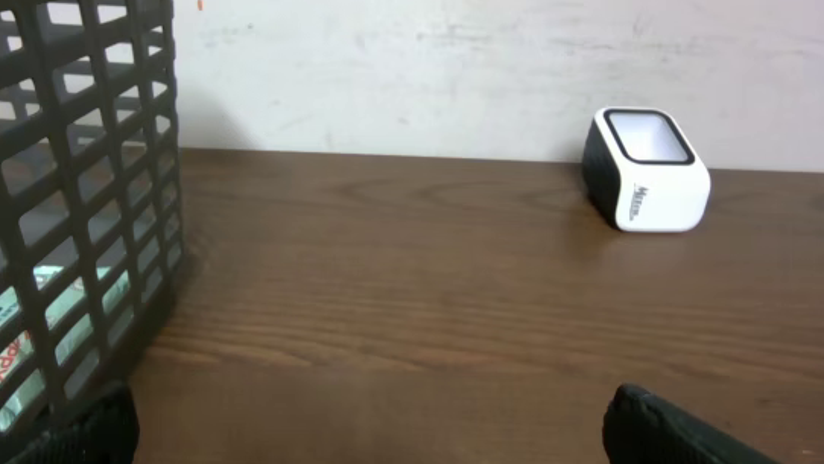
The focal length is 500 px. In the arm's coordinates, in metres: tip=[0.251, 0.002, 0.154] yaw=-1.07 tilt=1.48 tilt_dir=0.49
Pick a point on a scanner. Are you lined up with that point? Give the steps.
Scanner: at (646, 168)
Going straight down, the gripper lands: below the image
Error right in the image ≈ 0.261 m
Error up in the image ≈ 0.353 m
Image right, in the arm's axes = (cos(yaw), sin(yaw)) = (cos(-1.07), sin(-1.07)) = (0.480, -0.877)
Image up, in the arm's axes = (-sin(yaw), cos(yaw)) = (0.877, 0.480)
Move = error right * image right + error up * image up = 0.261 * (0.480, -0.877) + 0.353 * (0.877, 0.480) = (0.435, -0.059) m
Goal = tip + move = (0.251, 0.002) + (0.435, -0.059) = (0.686, -0.057) m
Distance to move = sqrt(0.435^2 + (-0.059)^2) = 0.439 m
Lined up (within 0.02 m)? 0.439 >= 0.02, so no
